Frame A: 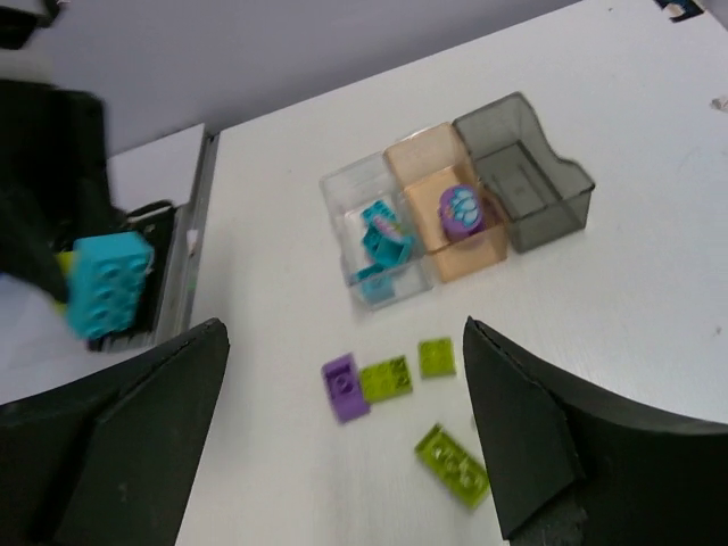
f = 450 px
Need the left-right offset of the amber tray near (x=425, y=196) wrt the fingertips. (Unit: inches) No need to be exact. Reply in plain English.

Should be 3 inches to the right.

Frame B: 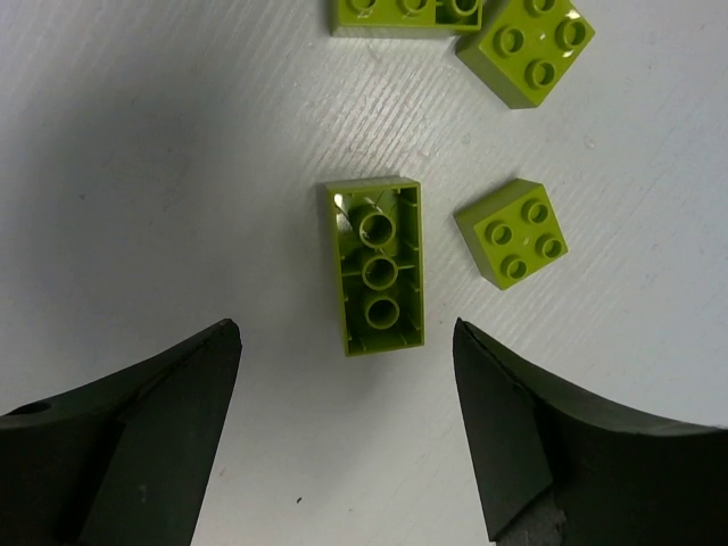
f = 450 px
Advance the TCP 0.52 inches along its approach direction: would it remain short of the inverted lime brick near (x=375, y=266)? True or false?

true

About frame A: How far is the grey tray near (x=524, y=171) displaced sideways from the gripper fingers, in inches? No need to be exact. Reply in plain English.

7 inches to the right, approximately.

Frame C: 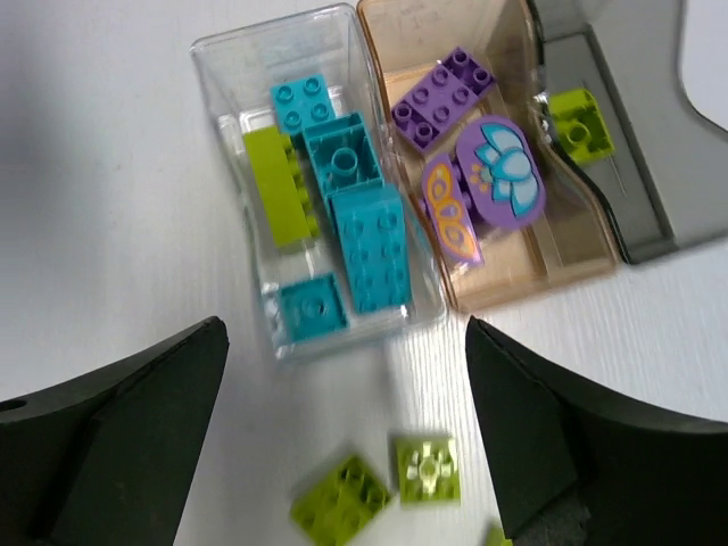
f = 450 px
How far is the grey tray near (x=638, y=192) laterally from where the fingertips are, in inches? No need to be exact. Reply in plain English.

That's 7 inches to the right.

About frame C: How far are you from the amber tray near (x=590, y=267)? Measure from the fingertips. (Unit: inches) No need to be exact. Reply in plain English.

I estimate 5 inches.

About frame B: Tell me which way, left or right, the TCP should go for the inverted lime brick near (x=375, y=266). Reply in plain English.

Right, that's it.

